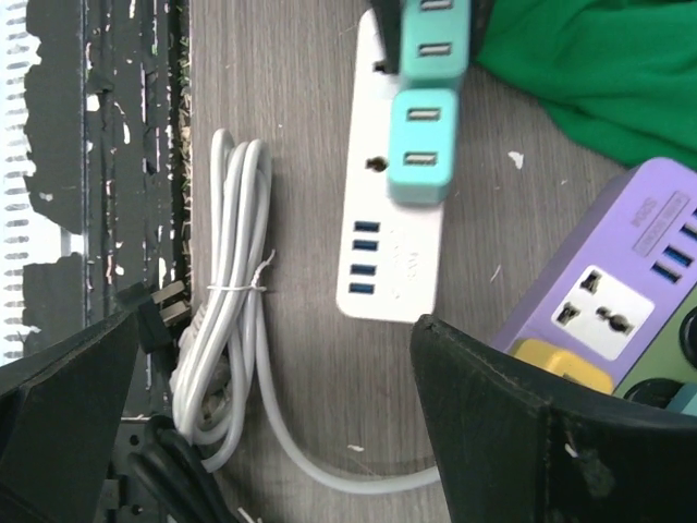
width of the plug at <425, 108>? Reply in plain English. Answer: It's about 2.6 centimetres across.
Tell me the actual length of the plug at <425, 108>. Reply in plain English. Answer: I'd say 5.0 centimetres.
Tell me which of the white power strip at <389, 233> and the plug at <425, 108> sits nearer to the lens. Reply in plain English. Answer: The plug is the nearer one.
